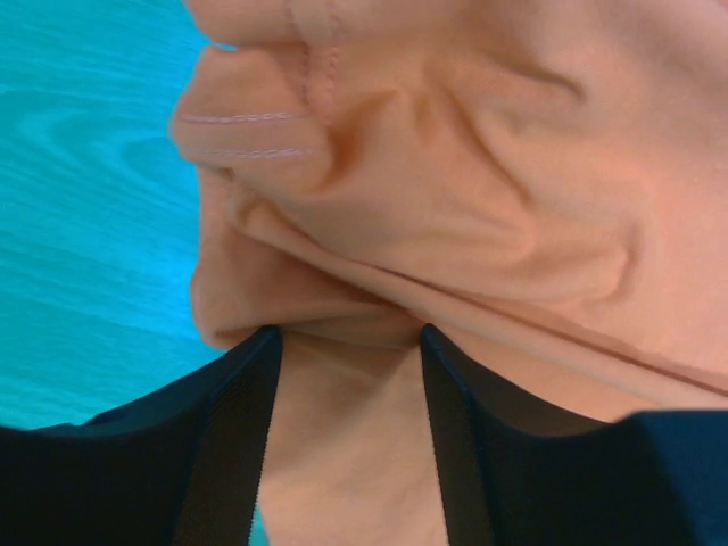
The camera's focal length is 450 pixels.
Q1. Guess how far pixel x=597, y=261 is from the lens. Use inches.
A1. 5.8 in

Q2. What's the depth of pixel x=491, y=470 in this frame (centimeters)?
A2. 6.7 cm

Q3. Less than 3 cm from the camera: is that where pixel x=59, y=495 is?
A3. nope

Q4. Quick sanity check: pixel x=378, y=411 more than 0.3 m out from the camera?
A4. nope

